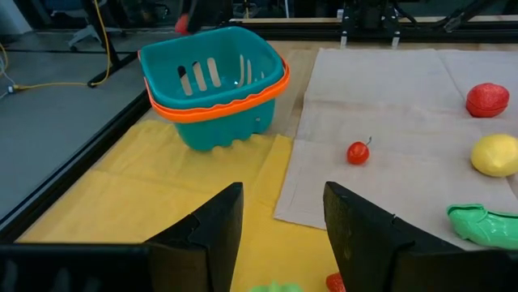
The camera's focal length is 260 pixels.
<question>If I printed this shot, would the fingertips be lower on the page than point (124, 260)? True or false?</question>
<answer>False.</answer>
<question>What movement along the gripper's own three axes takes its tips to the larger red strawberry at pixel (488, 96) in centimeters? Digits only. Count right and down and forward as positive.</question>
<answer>+27.5, -0.6, +23.4</answer>
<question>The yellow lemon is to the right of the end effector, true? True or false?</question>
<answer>True.</answer>
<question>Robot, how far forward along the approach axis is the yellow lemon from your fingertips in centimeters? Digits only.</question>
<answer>14.7</answer>
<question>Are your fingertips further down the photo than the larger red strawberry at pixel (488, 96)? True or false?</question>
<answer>True.</answer>
